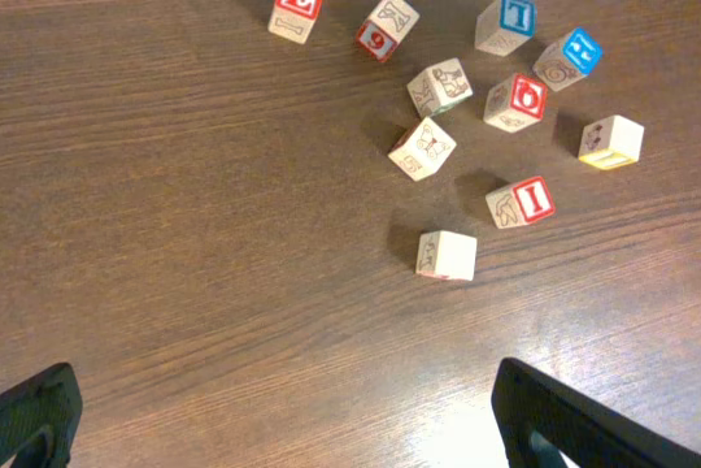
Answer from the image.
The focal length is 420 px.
Query: From the wrist camera, does the beige block at 445,247 show up left or right of the gripper?
Result: Right.
Query: From the wrist camera, does the red-faced block at 517,98 show up left or right of the gripper?
Result: Right.
Query: What is the remaining forward travel for the fingers to reach the red-faced block at 517,98?
Result: Approx. 26.4 cm.
Query: Would the hand remain short of the beige block at 445,247 following a 8 cm forward move along its axis? Yes or no?
Result: Yes.
Query: I'm the arm. In my wrist camera, how far is the red-faced block at 517,98 above or below where I'm pointing?
Result: 2.5 cm up.
